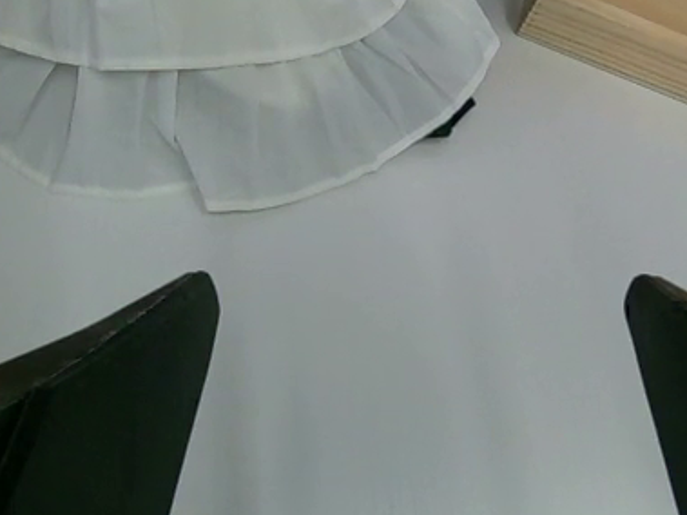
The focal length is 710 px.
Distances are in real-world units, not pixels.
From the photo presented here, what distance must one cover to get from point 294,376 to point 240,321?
0.142 feet

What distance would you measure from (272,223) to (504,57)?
23.3 cm

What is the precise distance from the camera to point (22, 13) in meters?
0.376

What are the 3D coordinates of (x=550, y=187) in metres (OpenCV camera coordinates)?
(0.147, -0.049, 0.488)

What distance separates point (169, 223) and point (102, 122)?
68mm

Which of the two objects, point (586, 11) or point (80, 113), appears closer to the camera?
point (80, 113)

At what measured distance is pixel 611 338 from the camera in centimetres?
44.9

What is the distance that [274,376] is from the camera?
0.404 m

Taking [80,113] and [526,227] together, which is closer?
[80,113]

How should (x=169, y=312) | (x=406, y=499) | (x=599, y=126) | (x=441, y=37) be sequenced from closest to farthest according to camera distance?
(x=169, y=312)
(x=406, y=499)
(x=441, y=37)
(x=599, y=126)

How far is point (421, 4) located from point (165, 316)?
37.0cm

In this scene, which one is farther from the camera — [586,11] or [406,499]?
[586,11]

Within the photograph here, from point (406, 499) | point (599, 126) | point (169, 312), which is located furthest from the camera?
point (599, 126)

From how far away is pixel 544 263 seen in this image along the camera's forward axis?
46.2 centimetres

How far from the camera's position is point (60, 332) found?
0.396 meters

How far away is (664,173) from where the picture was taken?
51.2 cm

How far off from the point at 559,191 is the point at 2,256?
1.141 ft

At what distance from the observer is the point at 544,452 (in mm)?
412

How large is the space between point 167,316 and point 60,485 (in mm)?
36

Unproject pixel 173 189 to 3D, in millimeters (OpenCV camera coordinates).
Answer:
(-101, -41, 438)

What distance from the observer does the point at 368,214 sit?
1.489 feet

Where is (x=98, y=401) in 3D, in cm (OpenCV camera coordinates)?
(-3.2, 1.9, 10.1)

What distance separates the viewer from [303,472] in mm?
387
